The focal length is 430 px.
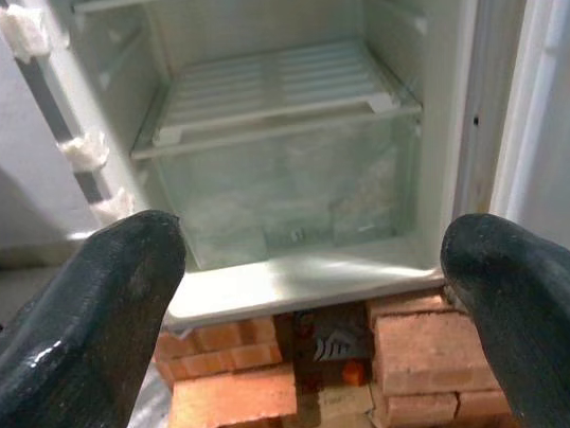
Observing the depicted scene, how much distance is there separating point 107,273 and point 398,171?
580 millimetres

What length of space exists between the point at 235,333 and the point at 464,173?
16.26 inches

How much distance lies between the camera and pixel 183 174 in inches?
22.51

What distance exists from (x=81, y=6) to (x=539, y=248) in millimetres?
499

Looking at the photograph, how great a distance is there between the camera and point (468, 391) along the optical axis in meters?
0.59

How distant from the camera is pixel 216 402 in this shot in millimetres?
697

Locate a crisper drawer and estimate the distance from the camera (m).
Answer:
[277, 189], 0.609 m

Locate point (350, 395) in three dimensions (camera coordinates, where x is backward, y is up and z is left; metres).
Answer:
(-0.735, -0.308, -0.110)

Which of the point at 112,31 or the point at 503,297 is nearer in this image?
the point at 503,297

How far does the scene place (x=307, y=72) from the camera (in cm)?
62.2

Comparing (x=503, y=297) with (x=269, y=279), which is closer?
(x=503, y=297)

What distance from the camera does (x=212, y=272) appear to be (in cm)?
67.8

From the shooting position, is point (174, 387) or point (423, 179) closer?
point (423, 179)

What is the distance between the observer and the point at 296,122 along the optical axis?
54.3cm

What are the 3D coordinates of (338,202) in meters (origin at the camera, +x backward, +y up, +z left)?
(-0.637, 0.017, -0.078)

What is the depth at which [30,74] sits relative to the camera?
15.54 inches

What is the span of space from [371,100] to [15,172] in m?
0.81

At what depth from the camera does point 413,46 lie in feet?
1.76
